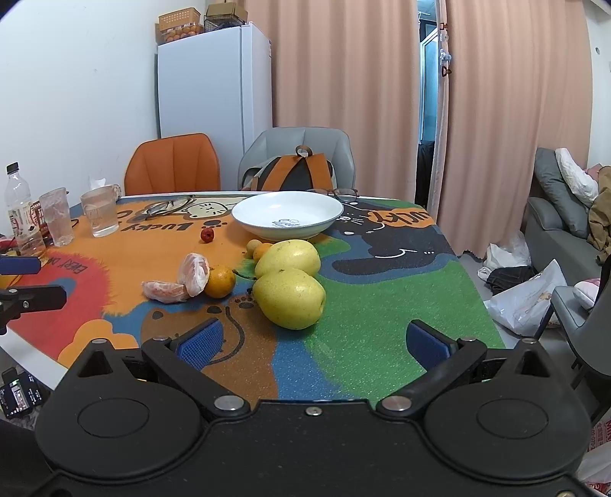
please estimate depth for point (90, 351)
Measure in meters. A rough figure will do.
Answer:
0.07 m.
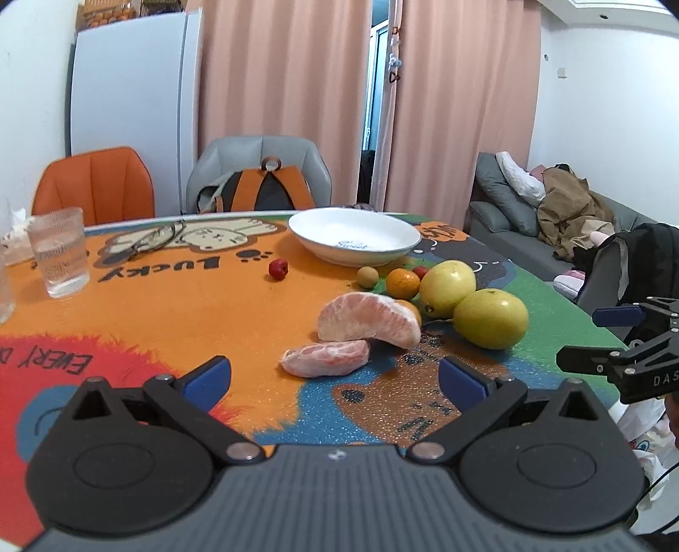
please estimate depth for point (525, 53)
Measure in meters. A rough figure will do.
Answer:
1.64 m.
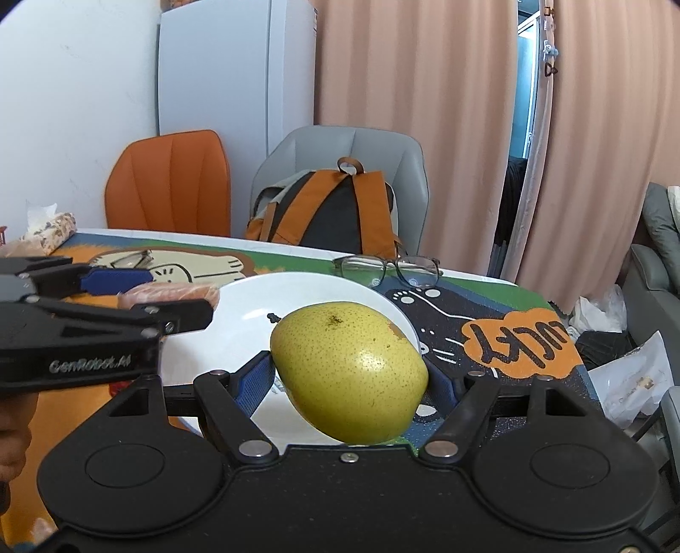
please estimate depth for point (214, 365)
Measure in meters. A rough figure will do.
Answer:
0.24 m.
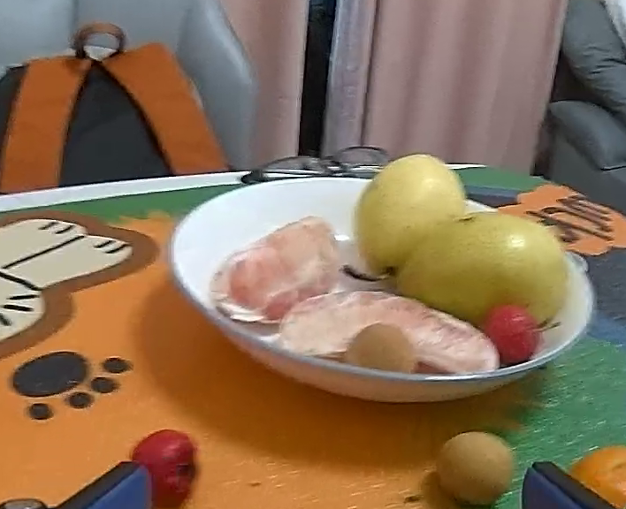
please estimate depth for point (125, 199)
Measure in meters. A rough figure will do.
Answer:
0.46 m.
